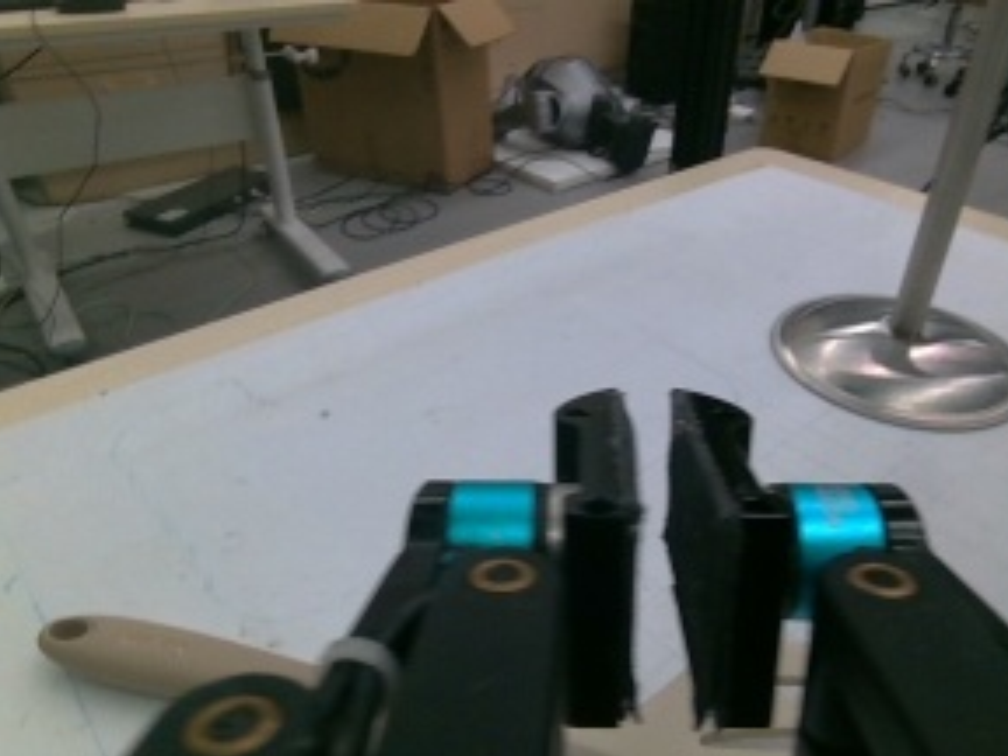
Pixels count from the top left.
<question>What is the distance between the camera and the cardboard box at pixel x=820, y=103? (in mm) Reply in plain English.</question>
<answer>The cardboard box at pixel x=820, y=103 sits about 2651 mm away.</answer>
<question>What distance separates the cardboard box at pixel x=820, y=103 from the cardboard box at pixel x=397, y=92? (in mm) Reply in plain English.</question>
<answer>That's roughly 1455 mm.</answer>
